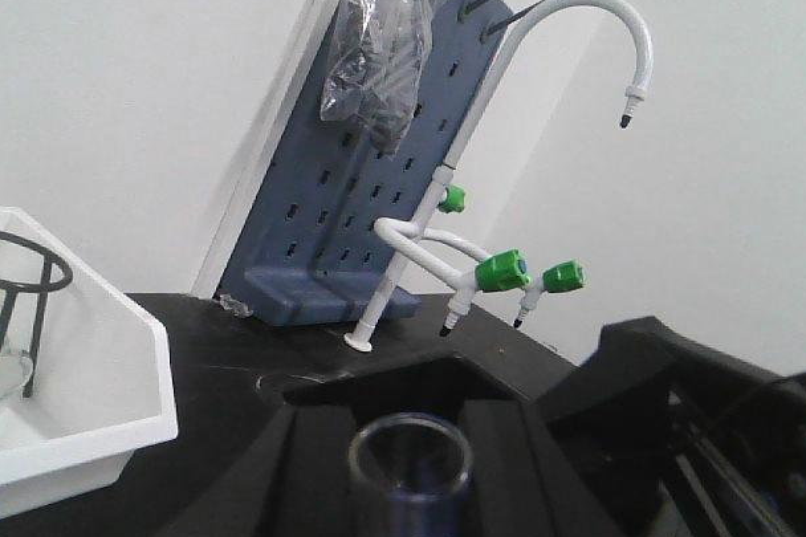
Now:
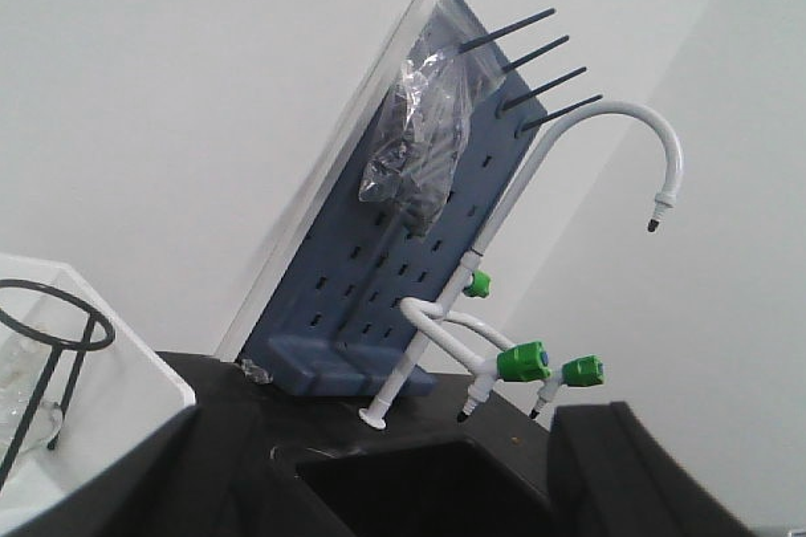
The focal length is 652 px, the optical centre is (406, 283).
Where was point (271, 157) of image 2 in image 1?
[223, 80]
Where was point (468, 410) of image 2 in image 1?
[450, 324]
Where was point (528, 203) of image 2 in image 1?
[499, 113]
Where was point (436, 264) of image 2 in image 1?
[410, 183]
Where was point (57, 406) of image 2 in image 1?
[26, 353]
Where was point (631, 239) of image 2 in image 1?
[605, 144]
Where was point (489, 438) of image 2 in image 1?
[477, 352]
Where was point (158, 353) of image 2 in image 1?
[128, 293]
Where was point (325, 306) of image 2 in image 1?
[299, 235]
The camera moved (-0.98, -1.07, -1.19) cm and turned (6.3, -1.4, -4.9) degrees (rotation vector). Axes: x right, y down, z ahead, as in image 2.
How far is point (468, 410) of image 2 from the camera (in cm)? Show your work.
Match in image 1: (450, 324)
Lens distortion: small
Corrected for the turn = (450, 324) rotated by (-6.3, 1.4, 4.9) degrees = (460, 401)
Parallax in y = 401 - 410 = -9 px, too small to triangulate
Depth ≈ 72.1 cm
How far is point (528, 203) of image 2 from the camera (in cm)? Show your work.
Match in image 1: (499, 113)
Lens distortion: small
Corrected for the turn = (499, 113) rotated by (-6.3, 1.4, 4.9) degrees = (524, 196)
Parallax in y = 196 - 203 = -7 px, too small to triangulate
Depth ≈ 128.0 cm
